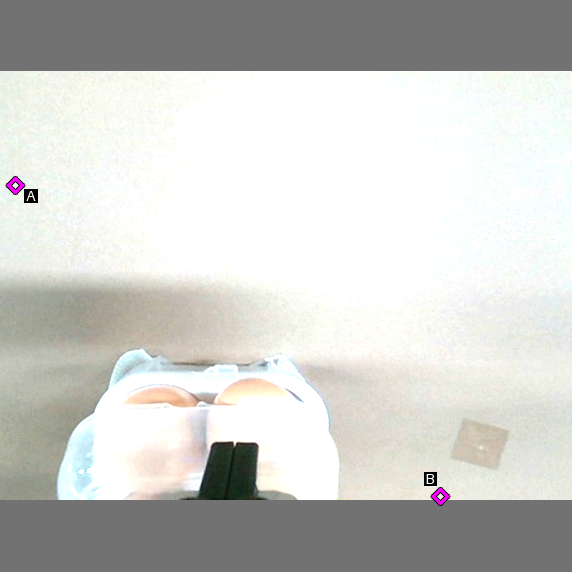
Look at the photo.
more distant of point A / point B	Point B
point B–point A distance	27.0 cm
